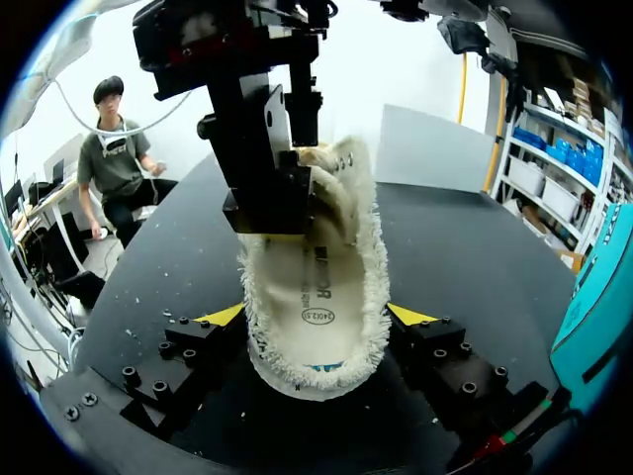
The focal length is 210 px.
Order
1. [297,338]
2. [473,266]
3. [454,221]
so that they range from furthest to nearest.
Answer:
[454,221], [473,266], [297,338]

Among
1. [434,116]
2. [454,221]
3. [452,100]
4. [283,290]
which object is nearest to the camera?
[283,290]

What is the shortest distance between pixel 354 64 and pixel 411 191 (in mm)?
1475

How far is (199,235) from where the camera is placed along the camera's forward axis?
19.8 cm

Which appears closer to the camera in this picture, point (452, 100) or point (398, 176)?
point (398, 176)

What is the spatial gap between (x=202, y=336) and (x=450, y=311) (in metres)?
0.164

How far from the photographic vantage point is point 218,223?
219 mm

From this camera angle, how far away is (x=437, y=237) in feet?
0.712

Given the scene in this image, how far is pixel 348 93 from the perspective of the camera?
131.2cm

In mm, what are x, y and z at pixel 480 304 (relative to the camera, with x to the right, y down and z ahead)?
(142, 60, 133)

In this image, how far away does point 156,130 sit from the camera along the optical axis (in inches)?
45.34

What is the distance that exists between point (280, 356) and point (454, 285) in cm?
16.0

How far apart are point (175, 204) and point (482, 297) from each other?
39.3 cm

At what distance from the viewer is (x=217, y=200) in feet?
0.877

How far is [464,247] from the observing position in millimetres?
202

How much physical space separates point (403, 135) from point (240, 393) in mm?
383

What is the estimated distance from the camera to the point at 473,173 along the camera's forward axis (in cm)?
34.9

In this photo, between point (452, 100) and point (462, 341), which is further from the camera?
point (452, 100)

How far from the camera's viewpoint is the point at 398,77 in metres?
1.256

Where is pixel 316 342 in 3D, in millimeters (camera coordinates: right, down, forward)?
(-1, 52, 92)

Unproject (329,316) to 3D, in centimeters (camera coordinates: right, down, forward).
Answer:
(0.7, 4.4, 10.7)

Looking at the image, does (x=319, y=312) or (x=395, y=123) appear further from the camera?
(x=395, y=123)

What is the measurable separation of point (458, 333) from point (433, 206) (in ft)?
0.889
